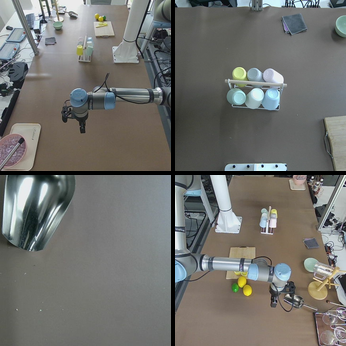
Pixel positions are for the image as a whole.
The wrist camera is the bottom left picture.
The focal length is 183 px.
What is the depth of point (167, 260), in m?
0.32
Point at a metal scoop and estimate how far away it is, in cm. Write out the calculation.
Pixel: (35, 210)
Edge pixels: (3, 209), (64, 214)
Span in the image = √((64 - 3)² + (214 - 209)²) = 61 px
Real span ≈ 8.9 cm
Distance = focal length × real span / span in the image = 183 × 8.9 / 61 = 26.7 cm
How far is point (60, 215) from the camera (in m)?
0.27
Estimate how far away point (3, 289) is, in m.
0.30
